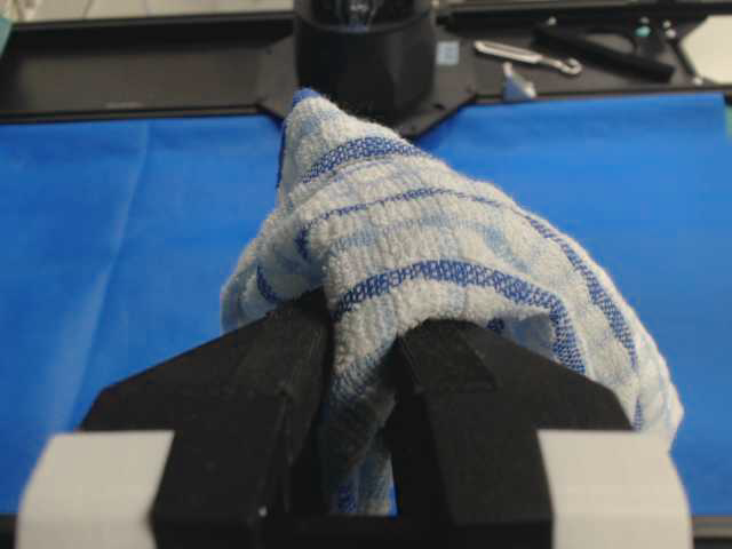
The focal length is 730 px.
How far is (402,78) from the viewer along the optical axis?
64.8 cm

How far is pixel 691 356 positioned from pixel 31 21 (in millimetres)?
794

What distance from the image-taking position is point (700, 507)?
0.40 meters

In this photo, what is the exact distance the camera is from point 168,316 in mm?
524

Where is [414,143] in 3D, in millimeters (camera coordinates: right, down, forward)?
(55, -113, 653)

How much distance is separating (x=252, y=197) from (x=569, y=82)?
34.3 centimetres

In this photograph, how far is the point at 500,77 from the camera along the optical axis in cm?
73.3

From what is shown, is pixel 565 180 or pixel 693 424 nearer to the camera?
pixel 693 424

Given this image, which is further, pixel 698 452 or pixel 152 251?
pixel 152 251

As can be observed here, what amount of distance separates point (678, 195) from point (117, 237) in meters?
0.46

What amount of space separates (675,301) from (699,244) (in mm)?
67

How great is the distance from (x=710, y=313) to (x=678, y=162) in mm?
172

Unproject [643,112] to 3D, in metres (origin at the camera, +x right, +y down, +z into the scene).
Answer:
(0.265, -0.143, 0.662)

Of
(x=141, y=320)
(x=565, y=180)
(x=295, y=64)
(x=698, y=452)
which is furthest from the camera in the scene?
(x=295, y=64)

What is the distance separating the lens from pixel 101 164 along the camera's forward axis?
2.156 ft

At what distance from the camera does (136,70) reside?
78.6 centimetres

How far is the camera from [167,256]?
1.866 ft

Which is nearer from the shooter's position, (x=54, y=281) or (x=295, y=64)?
(x=54, y=281)

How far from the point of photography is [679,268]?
536 millimetres

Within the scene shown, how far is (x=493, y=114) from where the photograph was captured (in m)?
0.67

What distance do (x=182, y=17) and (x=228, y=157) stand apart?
0.895 ft

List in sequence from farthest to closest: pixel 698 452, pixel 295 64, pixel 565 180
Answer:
pixel 295 64
pixel 565 180
pixel 698 452

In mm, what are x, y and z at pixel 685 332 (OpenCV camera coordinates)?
(226, 43, 493)
